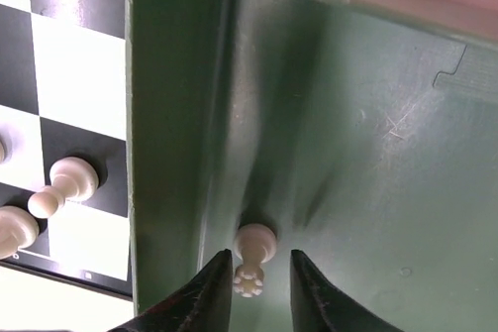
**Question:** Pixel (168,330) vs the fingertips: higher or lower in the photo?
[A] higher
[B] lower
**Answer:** [B] lower

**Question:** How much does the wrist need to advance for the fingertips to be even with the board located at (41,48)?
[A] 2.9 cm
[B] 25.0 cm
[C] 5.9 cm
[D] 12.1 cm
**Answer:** [A] 2.9 cm

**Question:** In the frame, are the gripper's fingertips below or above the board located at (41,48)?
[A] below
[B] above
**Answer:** [A] below

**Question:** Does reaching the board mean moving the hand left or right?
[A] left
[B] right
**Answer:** [A] left

